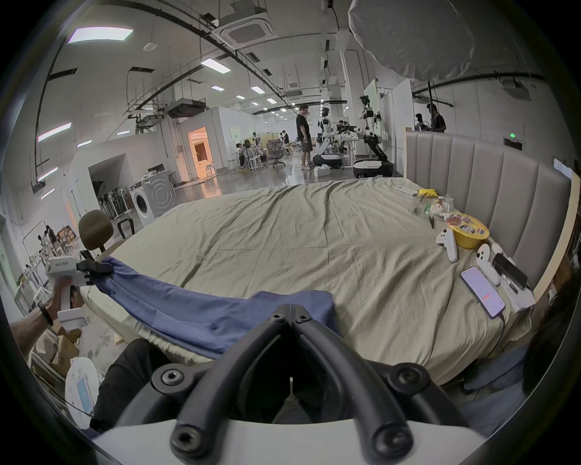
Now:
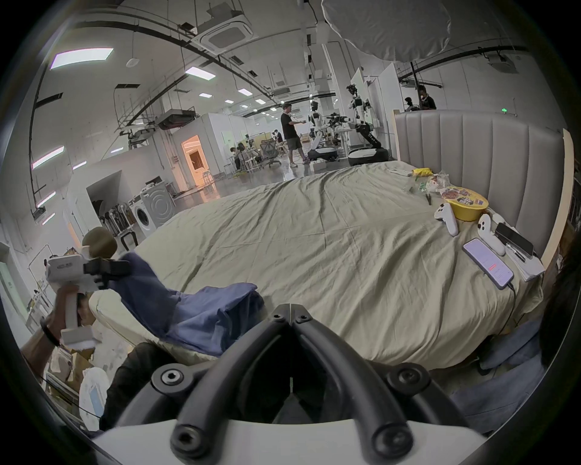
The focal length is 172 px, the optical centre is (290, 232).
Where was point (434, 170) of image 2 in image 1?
[439, 192]
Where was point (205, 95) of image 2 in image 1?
[217, 88]
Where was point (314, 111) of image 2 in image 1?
[324, 116]
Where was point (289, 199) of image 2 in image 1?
[294, 205]
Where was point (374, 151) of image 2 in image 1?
[379, 163]
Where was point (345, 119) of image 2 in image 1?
[354, 129]
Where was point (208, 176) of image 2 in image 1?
[211, 170]
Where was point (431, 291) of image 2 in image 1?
[427, 316]
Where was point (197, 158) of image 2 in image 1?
[201, 150]
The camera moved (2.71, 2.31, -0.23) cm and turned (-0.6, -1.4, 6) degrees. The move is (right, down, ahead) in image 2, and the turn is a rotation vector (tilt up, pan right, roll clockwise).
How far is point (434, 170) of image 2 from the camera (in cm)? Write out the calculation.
Same point in image 1: (439, 192)
Lens distortion: too large to triangulate
Depth by eye: about 65.1 cm
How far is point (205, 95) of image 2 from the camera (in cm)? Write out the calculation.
Same point in image 1: (217, 88)
Lens distortion: too large to triangulate
Depth by eye: about 535.7 cm
